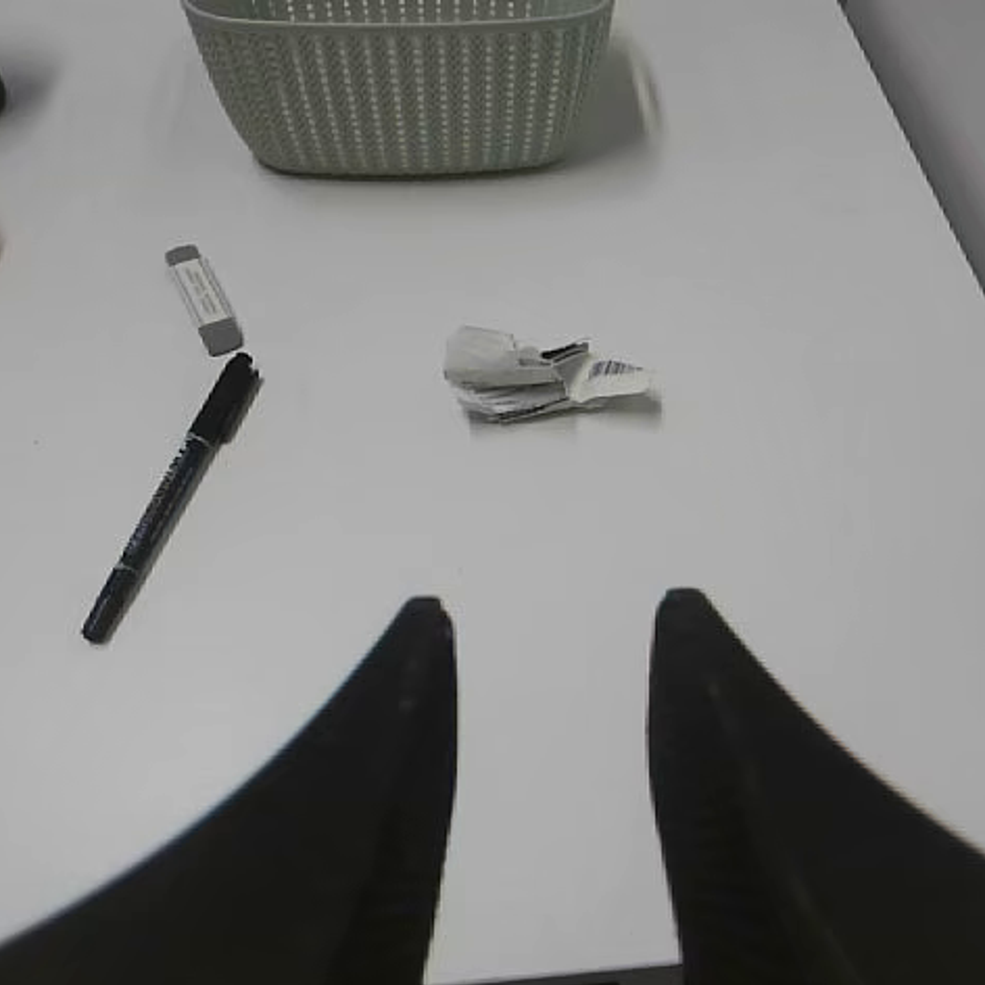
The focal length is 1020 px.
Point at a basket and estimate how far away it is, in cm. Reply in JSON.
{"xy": [330, 84], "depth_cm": 45.8}
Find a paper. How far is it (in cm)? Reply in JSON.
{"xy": [508, 380], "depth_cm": 41.5}
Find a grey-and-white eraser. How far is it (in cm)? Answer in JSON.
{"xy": [205, 301], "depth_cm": 43.9}
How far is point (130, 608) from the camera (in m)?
0.360
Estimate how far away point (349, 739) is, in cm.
8.6
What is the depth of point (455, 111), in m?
0.477
